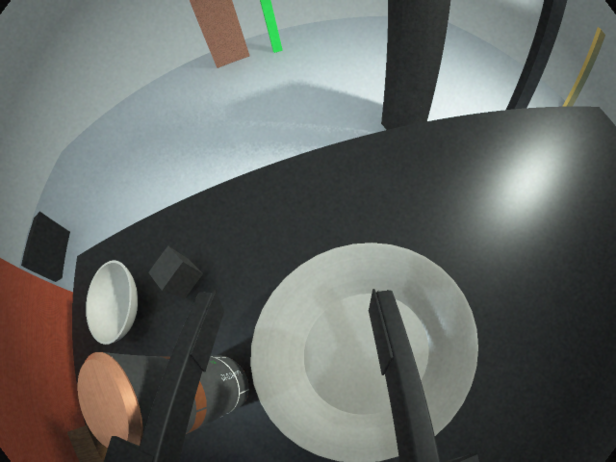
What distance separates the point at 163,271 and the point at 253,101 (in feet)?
6.739

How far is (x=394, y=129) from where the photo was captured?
0.278 m

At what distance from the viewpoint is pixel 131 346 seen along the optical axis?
19.4 cm

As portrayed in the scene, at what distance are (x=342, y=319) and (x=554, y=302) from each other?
249 mm

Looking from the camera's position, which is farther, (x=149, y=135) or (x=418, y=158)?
(x=149, y=135)

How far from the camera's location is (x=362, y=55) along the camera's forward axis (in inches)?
81.29

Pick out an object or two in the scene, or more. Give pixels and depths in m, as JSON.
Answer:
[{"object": "bowl", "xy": [111, 302], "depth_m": 0.218}, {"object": "can", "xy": [139, 388], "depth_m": 0.065}, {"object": "plate", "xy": [338, 352], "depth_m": 0.171}, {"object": "block", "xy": [174, 273], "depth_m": 0.188}]

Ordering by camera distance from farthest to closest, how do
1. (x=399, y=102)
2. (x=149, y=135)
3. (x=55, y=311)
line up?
(x=149, y=135) > (x=399, y=102) > (x=55, y=311)

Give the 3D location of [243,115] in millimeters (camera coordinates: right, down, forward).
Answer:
(-532, -956, 1737)

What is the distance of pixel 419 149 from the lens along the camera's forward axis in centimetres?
25.8

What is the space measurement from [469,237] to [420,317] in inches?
3.95

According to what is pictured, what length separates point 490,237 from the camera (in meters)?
0.196

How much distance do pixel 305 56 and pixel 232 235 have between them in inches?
110.81

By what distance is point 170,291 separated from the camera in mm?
191

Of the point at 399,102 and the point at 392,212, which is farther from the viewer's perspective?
the point at 399,102

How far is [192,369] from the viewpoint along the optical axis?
6.6 centimetres

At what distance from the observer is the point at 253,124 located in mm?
1655

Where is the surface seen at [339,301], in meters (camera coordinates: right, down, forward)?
(0.026, 0.060, 0.191)
